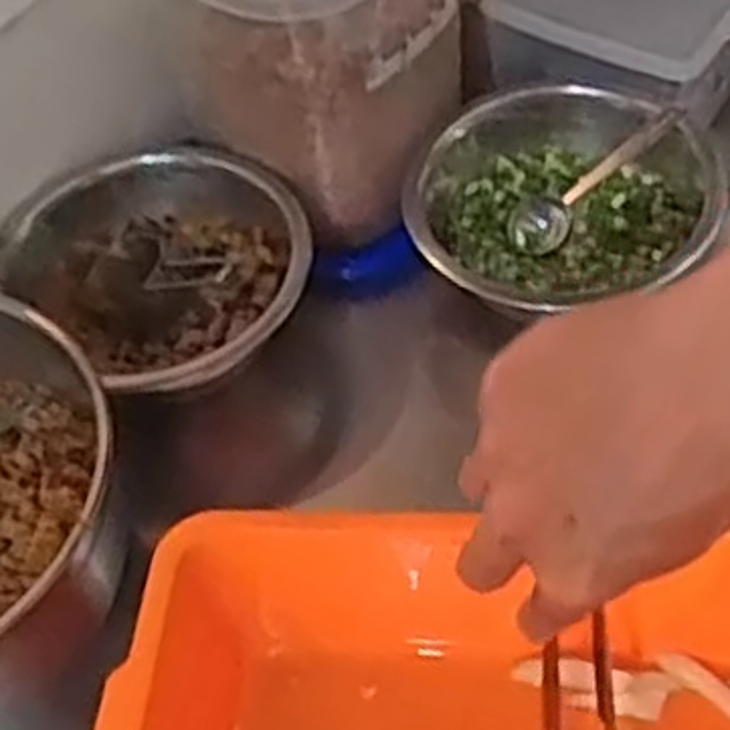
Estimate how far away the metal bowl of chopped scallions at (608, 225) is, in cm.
70.2
